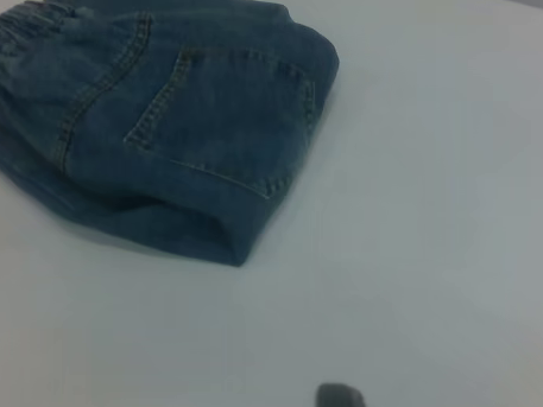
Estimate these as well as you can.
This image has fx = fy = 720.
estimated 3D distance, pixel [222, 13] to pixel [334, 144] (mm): 139
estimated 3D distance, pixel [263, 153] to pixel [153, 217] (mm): 91
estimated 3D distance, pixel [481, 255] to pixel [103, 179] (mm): 268
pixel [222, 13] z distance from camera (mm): 592
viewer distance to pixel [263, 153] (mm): 518
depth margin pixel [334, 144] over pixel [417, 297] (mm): 88
